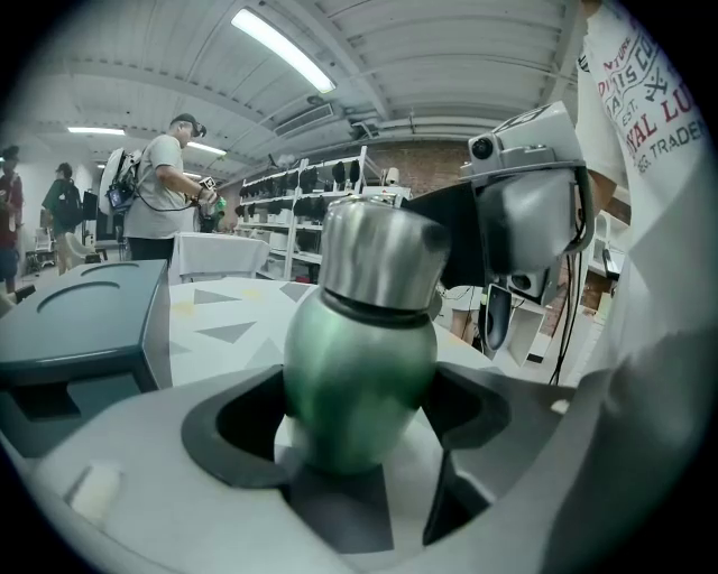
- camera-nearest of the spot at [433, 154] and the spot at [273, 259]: The spot at [433, 154]
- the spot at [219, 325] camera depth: 0.18 meters
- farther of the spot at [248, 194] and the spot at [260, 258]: The spot at [248, 194]
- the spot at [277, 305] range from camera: 0.28 meters
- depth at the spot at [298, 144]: 2.54 meters
